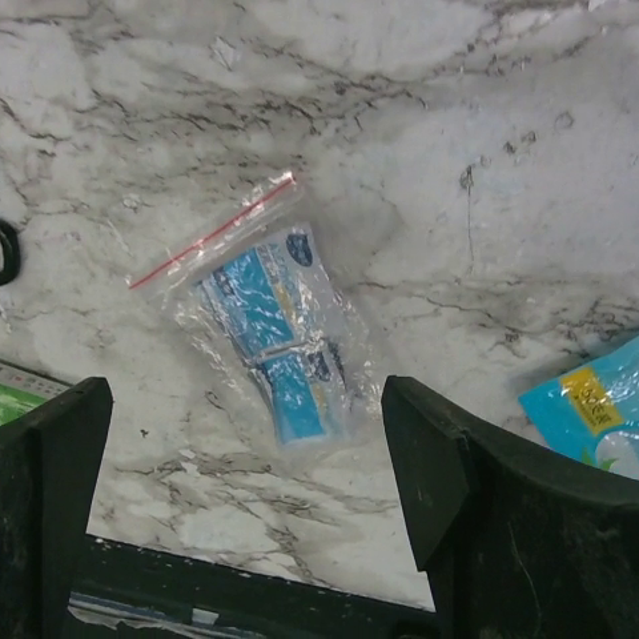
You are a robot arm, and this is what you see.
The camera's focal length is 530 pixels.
L/R offset to the small blue packet at 618,413 from the tips (inches)? Right: 6.0 in.
